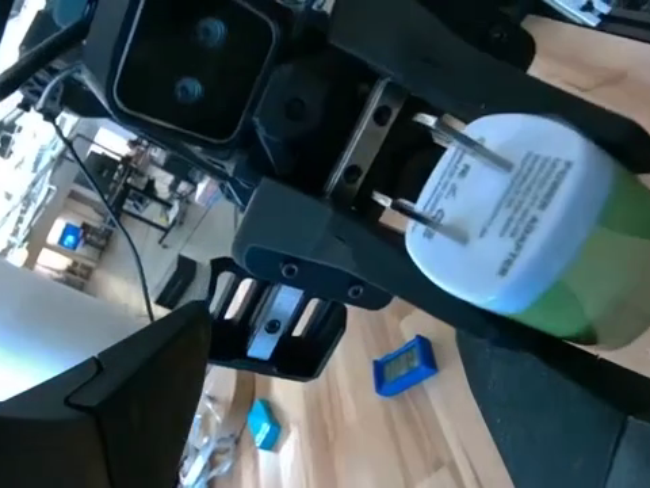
Prompt: Please tell me the depth of the adapter at column 534, row 232 as seen from the camera.
Response: Around 5.9 centimetres.

Prompt: If you stretched a string from the spot at pixel column 165, row 30 straight to the adapter at column 534, row 232, how long would it be?
Response: About 11.1 centimetres.

Prompt: Tell me how far it is between the spot at pixel column 585, row 22 and the spot at pixel column 130, row 411.
Response: About 49.2 centimetres, straight-line.

Prompt: which of the spot at pixel column 165, row 30 and the spot at pixel column 496, row 206 does the camera see from farther away
Response: The spot at pixel column 165, row 30.

Prompt: Figure out whether the spot at pixel column 2, row 243 or the spot at pixel column 317, row 114 is nearer the camera.
Response: The spot at pixel column 317, row 114 is nearer the lens.

Prompt: Which one's nearer, the spot at pixel column 585, row 22 or the spot at pixel column 130, row 411?
Response: The spot at pixel column 130, row 411 is nearer.

Prompt: Where along the depth axis is the spot at pixel column 616, row 58, counting from the camera?
Response: Somewhere near 37.6 centimetres.

